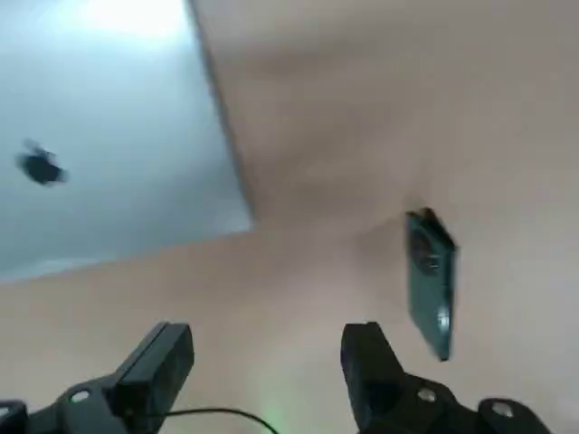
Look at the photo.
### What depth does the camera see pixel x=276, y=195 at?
Around 0.325 m.

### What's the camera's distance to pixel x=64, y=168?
Around 0.285 m.

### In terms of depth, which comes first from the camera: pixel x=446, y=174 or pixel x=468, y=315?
Pixel x=446, y=174.

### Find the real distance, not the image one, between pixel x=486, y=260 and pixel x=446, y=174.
Around 0.131 m.

